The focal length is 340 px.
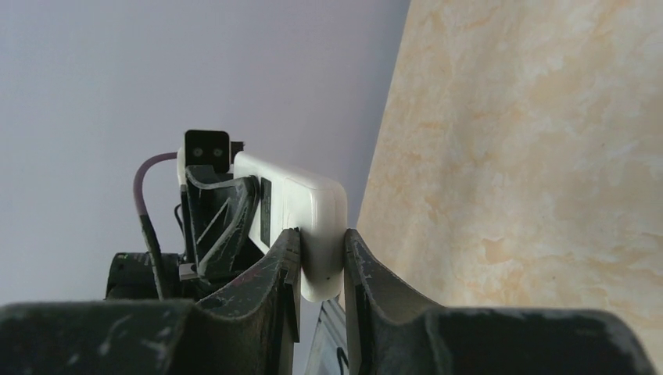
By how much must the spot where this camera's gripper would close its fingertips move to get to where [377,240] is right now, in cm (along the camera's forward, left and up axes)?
(44.7, -8.4, -6.8)

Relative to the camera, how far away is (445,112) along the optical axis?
48.2 cm

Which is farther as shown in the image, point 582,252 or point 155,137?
point 155,137

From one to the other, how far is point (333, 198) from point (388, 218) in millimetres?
454

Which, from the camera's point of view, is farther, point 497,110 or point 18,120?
point 18,120

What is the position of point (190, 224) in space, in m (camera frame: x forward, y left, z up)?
(0.257, 0.108, -0.027)

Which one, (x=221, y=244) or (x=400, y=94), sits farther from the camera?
(x=400, y=94)

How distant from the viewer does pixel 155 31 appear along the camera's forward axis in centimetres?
53.9

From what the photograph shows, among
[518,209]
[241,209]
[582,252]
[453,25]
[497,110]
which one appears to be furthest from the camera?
[453,25]

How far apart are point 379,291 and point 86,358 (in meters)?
0.06

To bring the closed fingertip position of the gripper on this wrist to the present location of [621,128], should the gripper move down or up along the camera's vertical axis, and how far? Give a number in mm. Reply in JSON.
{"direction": "up", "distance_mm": 71}

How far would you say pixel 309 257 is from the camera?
0.444ft

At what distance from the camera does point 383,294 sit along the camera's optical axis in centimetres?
7.9

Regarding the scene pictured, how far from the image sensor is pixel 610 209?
27.4 cm

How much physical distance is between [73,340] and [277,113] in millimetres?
629

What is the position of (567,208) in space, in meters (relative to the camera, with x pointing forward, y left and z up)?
(0.305, -0.215, -0.018)

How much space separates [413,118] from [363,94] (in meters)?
0.17

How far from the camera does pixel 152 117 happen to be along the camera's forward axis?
564mm

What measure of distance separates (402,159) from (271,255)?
1.576 feet

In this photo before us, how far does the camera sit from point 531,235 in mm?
334

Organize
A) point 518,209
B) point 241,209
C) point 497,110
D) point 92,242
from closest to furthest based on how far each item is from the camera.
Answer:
point 241,209 < point 518,209 < point 497,110 < point 92,242

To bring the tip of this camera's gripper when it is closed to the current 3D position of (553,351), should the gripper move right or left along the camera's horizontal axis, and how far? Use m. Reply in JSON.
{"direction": "right", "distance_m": 0.024}

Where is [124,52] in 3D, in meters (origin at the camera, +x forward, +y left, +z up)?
(0.531, 0.329, 0.218)

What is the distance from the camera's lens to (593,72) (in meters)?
0.30

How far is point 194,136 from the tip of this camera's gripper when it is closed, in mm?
209

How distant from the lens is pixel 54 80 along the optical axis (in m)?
0.51

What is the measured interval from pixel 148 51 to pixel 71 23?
0.10 meters
